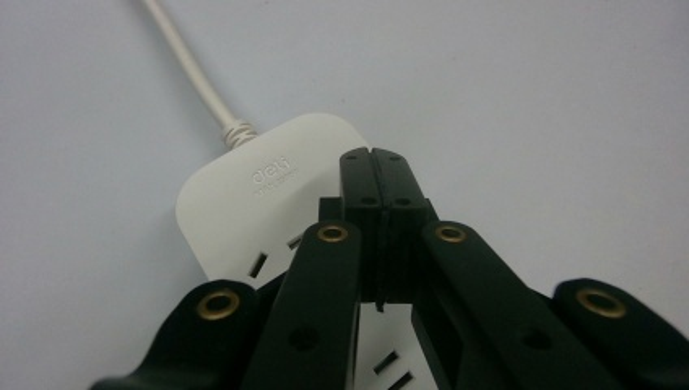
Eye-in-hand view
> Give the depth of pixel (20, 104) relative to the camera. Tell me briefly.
Somewhere near 6.3 in.
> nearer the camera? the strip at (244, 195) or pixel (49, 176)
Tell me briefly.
The strip at (244, 195) sits closer.
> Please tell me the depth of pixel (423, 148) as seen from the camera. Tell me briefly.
I'd estimate 6.4 in.
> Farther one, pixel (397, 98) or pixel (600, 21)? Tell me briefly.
pixel (600, 21)
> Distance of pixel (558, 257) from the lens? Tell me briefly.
Pixel (558, 257) sits about 5.7 in away.
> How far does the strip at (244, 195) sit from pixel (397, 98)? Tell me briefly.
3.8 in
